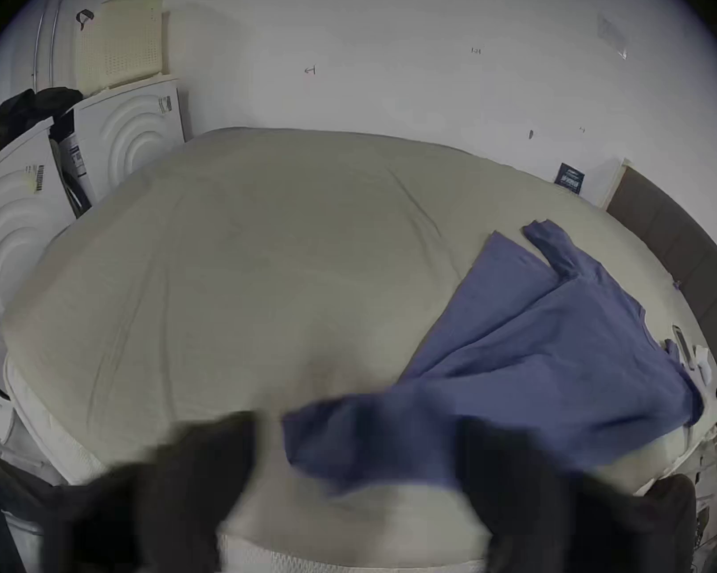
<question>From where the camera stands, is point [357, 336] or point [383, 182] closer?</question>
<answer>Comparing how far point [357, 336] and point [383, 182] are from the camera, the nearer is point [357, 336].</answer>
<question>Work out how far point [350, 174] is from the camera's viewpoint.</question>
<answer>The range from the camera to point [350, 174] is 484 mm.</answer>
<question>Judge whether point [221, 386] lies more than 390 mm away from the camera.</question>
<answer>nope</answer>
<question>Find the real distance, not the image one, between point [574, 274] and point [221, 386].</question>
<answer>The segment joining point [574, 274] and point [221, 386] has a length of 485 mm.</answer>
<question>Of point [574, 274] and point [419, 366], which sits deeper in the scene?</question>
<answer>Checking point [574, 274] against point [419, 366], the farther from the camera turns out to be point [574, 274].</answer>
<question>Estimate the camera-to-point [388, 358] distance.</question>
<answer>The distance between the lens and point [388, 358] is 208 mm.</answer>
